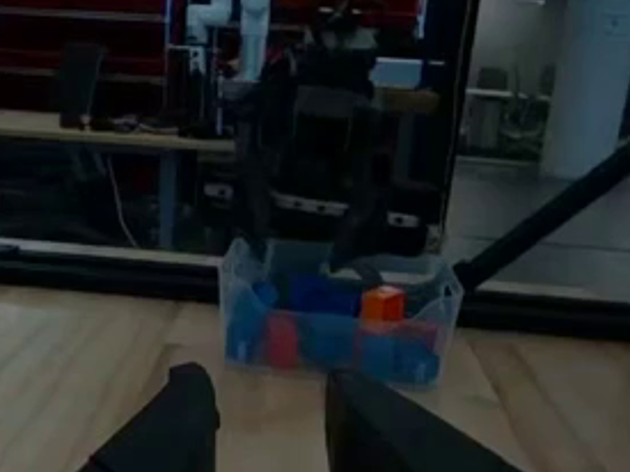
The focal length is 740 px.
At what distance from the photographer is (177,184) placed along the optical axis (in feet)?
10.49

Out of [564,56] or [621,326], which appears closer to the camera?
[621,326]

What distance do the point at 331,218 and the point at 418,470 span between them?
0.53m

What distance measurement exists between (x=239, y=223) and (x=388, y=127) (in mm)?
136

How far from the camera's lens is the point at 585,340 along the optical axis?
773 millimetres

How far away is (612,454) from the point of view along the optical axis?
1.754 feet

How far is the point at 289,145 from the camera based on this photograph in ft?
1.92

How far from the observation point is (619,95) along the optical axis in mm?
4760

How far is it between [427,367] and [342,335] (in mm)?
73

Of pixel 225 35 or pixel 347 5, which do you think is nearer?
pixel 347 5

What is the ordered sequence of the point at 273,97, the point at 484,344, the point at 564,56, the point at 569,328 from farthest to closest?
the point at 564,56 → the point at 569,328 → the point at 484,344 → the point at 273,97

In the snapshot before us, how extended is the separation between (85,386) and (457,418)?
28.1 centimetres

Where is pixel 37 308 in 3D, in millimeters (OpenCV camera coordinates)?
(-272, 71, 698)

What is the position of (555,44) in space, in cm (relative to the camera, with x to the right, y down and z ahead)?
(140.8, -113.1, 471.5)

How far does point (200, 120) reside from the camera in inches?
120.97

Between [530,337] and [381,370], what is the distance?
0.701 feet

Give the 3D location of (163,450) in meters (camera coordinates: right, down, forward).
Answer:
(-0.016, 0.022, 0.074)

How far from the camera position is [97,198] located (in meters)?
3.37

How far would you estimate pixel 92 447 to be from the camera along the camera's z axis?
1.504 ft

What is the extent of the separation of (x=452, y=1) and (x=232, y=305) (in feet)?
12.64

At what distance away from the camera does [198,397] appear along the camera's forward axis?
9.1 cm

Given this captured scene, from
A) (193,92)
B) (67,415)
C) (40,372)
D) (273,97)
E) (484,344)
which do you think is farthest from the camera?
(193,92)

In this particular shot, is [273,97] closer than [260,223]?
No
